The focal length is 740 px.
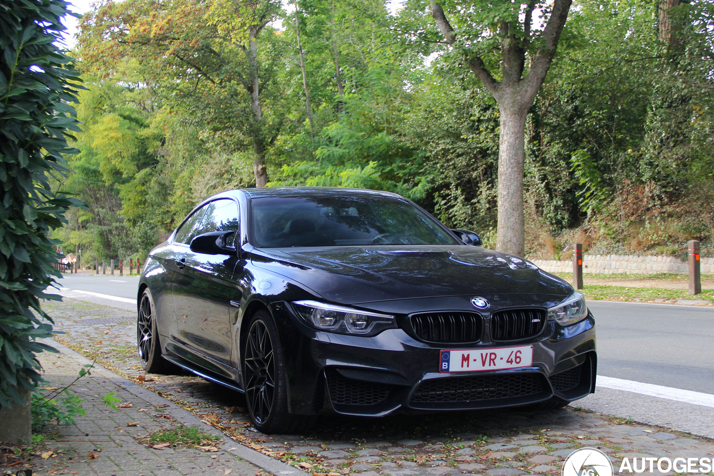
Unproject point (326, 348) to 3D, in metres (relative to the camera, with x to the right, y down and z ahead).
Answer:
(-0.17, 0.61, 4.09)

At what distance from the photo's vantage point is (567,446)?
413 centimetres

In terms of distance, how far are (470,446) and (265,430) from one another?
4.04ft

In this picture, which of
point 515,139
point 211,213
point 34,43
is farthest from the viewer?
point 515,139

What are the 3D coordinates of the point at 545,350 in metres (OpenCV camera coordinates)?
(1.11, 0.66, 4.36)

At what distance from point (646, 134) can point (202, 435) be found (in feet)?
62.7

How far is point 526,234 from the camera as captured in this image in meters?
24.5

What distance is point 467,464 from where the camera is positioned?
12.7ft

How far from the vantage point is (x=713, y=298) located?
13935 millimetres

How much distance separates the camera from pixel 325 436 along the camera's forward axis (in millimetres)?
4499

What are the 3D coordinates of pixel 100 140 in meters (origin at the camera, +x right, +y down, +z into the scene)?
(-22.17, -8.45, 63.69)

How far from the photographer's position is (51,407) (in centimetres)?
436

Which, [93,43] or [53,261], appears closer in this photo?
[53,261]

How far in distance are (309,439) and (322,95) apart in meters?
35.5

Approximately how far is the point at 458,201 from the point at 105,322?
1572 cm

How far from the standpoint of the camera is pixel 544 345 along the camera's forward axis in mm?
4359

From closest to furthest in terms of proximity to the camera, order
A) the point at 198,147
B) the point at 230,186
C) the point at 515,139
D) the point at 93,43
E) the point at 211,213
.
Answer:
the point at 211,213 → the point at 515,139 → the point at 93,43 → the point at 198,147 → the point at 230,186

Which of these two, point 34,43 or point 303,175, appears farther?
point 303,175

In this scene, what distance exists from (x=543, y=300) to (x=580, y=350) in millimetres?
428

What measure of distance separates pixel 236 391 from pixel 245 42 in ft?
91.5

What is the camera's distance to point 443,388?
13.6 feet

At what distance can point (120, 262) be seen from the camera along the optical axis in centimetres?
6743

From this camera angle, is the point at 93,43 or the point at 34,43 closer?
the point at 34,43
